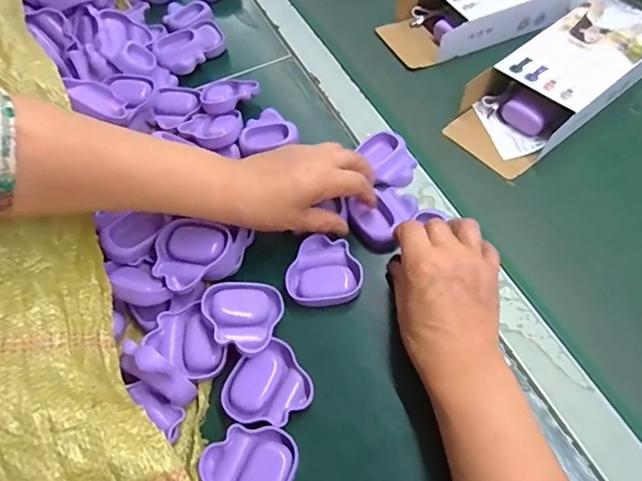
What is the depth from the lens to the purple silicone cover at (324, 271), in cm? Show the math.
Edge pixels: (285, 275), (363, 275)
True size across the line of sight ~ 6.7 cm
Apparent size = 363 - 285 = 78 px
Focal length ~ 460 px
Distance = focal length * true size / apparent size = 460 * 6.7 / 78 = 39.5 cm
